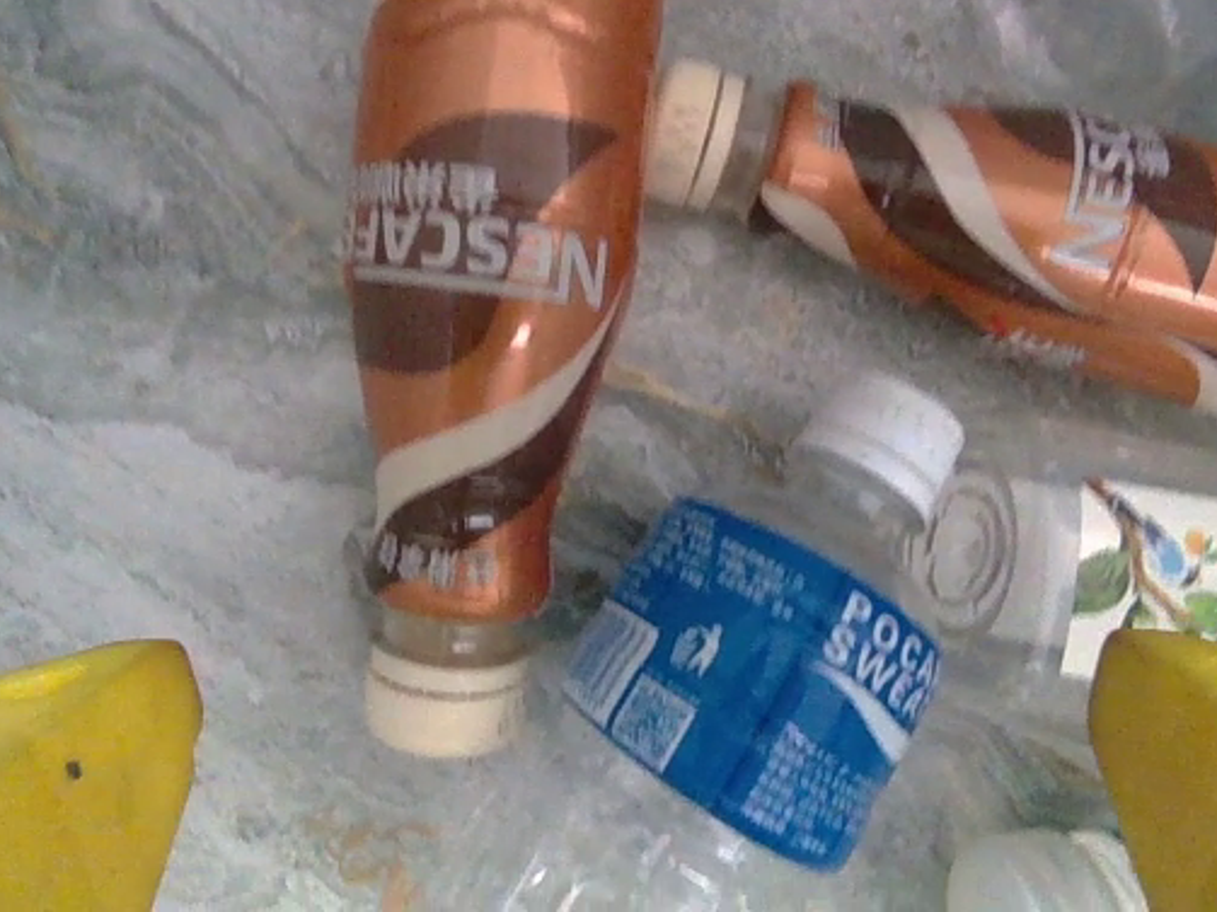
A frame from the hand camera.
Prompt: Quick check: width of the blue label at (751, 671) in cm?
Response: approximately 6.0 cm

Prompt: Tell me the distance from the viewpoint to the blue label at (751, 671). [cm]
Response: approximately 16.3 cm

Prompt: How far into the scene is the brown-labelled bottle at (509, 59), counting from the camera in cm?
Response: approximately 16.5 cm

